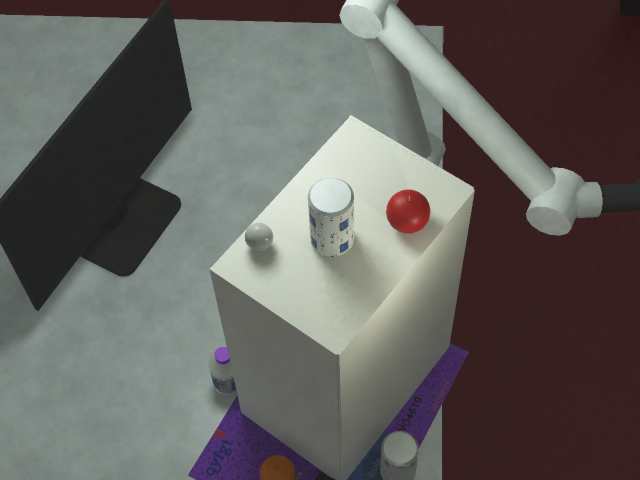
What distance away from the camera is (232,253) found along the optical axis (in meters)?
1.71

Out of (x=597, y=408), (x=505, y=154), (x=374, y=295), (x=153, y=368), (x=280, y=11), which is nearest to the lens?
(x=374, y=295)

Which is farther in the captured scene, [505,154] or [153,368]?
[153,368]

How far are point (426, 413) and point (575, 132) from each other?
67.01 inches

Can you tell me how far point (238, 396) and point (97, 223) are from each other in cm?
47.2

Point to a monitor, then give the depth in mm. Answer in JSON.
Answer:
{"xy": [101, 170], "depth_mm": 2202}

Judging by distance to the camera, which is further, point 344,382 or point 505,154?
point 505,154

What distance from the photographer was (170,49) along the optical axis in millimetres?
2248

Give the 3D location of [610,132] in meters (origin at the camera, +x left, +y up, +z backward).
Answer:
(-0.921, 0.341, -3.601)

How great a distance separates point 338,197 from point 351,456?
616 millimetres

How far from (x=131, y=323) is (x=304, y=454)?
45.4 centimetres

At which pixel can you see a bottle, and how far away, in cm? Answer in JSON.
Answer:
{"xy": [222, 372], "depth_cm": 211.4}

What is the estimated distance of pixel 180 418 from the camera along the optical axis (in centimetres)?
217.3

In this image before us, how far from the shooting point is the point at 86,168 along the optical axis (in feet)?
7.04

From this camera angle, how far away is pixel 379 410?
2.02 metres

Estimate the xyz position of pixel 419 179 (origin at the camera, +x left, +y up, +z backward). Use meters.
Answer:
(-0.155, 0.094, -1.766)

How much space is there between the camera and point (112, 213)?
232.2 cm

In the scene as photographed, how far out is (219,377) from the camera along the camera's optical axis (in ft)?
6.96

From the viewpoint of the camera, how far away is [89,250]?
2.36 m
